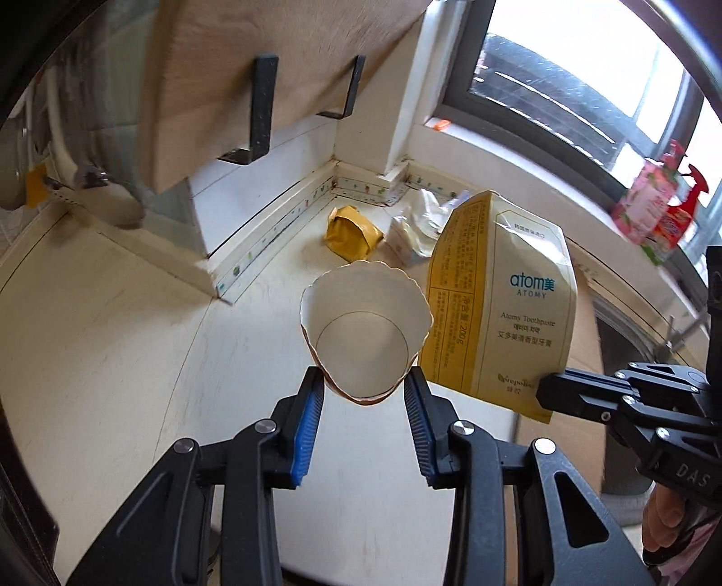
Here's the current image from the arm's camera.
depth check: the crumpled yellow bag near (352, 234) beyond the point at (515, 440)? (yes/no) Answer: yes
Which is nearer to us in this shot, the point at (293, 251) or the paper cup near (365, 333)? Answer: the paper cup near (365, 333)
Where along the depth axis is the point at (502, 455), counting from the camera? (Unit: meters) Answer: 0.065m
Looking at this photo, what's the depth of the point at (252, 212)? (Unit: meters) Answer: 0.275m
